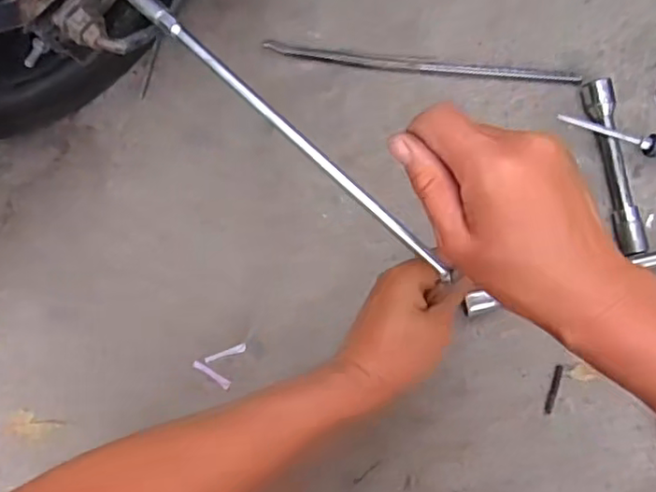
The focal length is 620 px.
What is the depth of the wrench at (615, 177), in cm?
58.9
